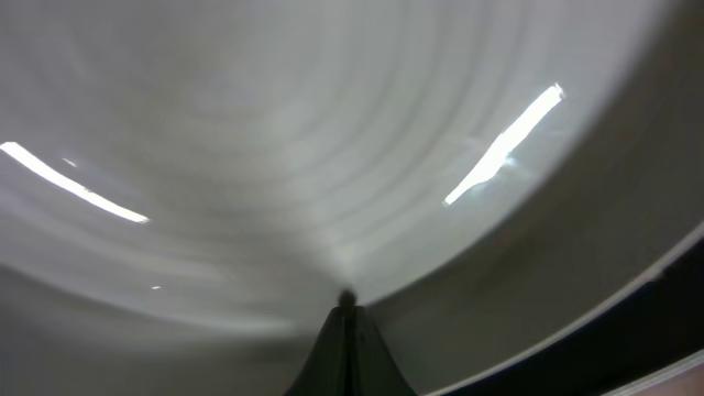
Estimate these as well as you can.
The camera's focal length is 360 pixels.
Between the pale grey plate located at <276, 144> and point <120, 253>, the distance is 4.8 centimetres.
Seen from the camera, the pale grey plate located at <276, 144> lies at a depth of 8.0 centimetres.
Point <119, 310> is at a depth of 9.2 centimetres.
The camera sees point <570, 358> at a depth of 11.3 centimetres.
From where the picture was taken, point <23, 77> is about 6.4 centimetres away.
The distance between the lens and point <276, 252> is 9.5 centimetres.
